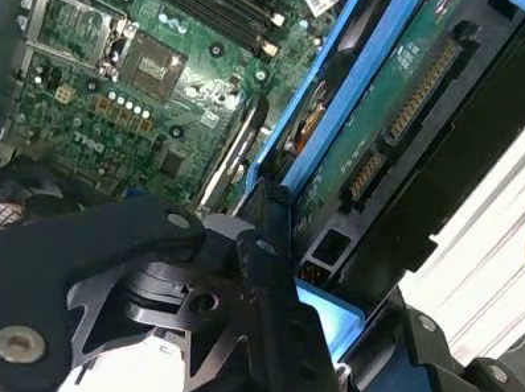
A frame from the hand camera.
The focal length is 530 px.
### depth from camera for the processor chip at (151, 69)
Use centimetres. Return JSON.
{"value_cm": 41.0}

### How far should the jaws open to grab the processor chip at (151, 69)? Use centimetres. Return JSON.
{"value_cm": 4.0}

